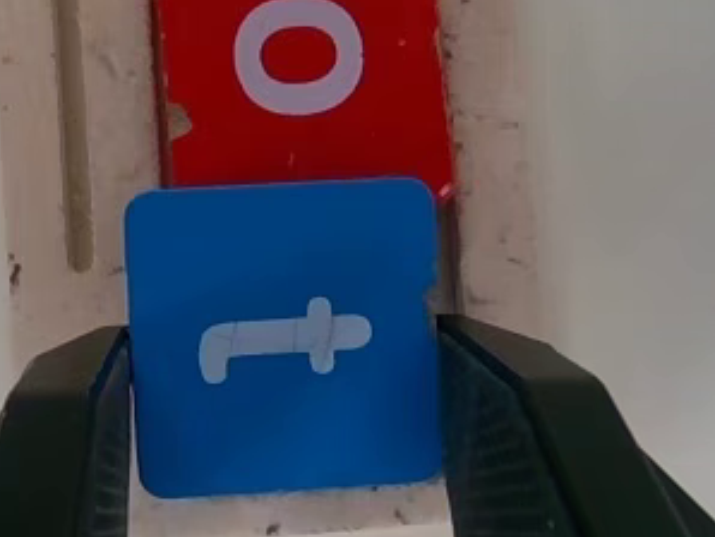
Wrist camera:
Query: Quick one: depth of pixel [317, 157], in centimetres? Round it.
Result: Looks like 11 cm.
Query: Camera-to-pixel [291, 207] range, in centimetres? Round it.
Result: Somewhere near 9 cm.
Query: Distance of pixel [382, 291] relative to pixel [692, 140], in centimetres? Round it.
Result: Best guess: 5 cm.
Query: Give me the range from the camera to pixel [382, 291]. [centimetres] Round it.
Result: It's roughly 10 cm from the lens.
Query: camera to pixel [279, 502] distance pls
[centimetres] Round it.
Result: Roughly 11 cm from the viewpoint.
Query: What's the camera's distance to pixel [457, 135], in centimetres? Round it.
Result: Somewhere near 11 cm.
Query: How far off is pixel [159, 535] from whoever took this picture, in centimetres? Round it.
Result: The depth is 11 cm.
Query: Checking: how far is pixel [692, 140] from my camera right now, in centimetres? Round it.
Result: It's roughly 12 cm from the lens.
